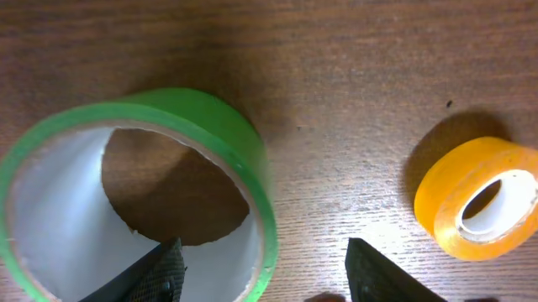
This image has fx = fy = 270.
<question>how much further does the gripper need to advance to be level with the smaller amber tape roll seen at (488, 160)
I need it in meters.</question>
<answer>around 0.032 m</answer>
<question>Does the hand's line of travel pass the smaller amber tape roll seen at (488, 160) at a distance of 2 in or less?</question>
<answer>no</answer>
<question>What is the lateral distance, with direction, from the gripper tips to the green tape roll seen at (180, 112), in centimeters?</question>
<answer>left: 2.5 cm</answer>
